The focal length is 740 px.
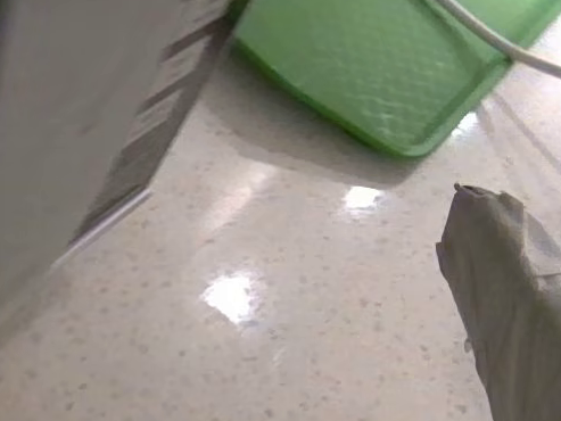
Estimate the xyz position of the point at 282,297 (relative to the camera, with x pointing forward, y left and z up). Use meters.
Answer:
(0.303, 0.000, -0.035)

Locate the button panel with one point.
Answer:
[180, 64]

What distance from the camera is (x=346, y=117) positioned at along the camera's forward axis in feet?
1.213

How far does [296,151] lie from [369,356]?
0.339ft

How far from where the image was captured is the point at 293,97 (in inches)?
14.91

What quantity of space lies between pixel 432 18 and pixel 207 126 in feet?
0.644

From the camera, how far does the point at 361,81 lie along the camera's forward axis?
0.407 metres

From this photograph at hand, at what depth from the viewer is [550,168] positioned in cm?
44.6

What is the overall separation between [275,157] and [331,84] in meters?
0.068

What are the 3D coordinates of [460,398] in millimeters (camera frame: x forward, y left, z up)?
(322, -72, -78)

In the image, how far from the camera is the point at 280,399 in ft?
0.899

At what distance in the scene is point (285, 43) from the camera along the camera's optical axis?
39.5cm

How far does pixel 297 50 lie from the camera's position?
1.304 feet

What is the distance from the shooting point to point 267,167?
0.341m

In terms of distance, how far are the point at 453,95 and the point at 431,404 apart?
192mm
